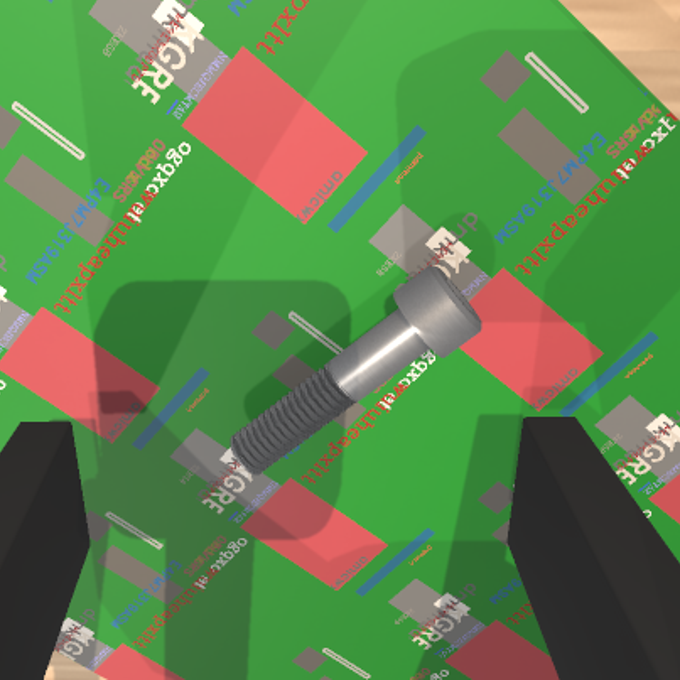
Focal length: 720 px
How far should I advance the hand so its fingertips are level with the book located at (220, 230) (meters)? Approximately 0.018 meters
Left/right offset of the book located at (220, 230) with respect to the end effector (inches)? Left 0.5 inches
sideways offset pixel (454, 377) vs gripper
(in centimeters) Right 2.6 centimeters
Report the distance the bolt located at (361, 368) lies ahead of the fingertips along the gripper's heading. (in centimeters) Approximately 0.8 centimeters
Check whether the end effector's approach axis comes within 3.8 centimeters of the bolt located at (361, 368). Yes
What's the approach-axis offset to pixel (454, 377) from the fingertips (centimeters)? Approximately 1.8 centimeters
